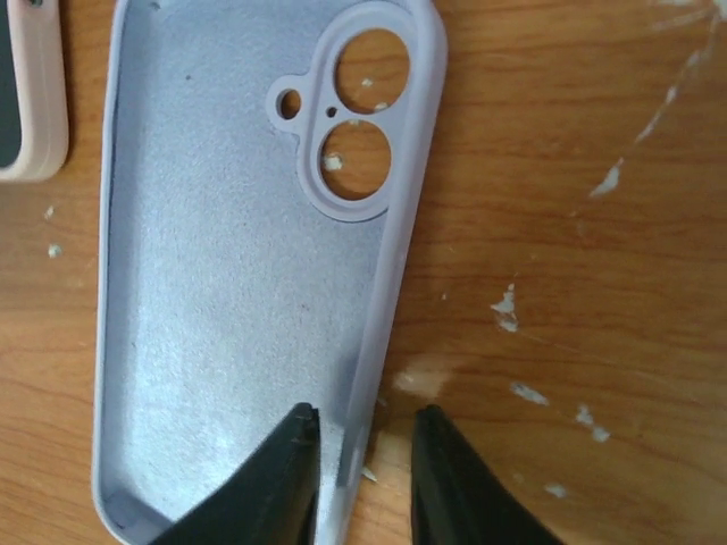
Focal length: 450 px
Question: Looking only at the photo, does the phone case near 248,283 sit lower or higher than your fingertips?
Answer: The phone case near 248,283 is higher in the photo.

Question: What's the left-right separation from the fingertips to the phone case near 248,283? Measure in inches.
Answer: Roughly 1.2 in left.

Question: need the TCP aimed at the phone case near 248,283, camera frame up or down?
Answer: Shift up, then it points at the phone case near 248,283.

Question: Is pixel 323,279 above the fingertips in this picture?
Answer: Yes.

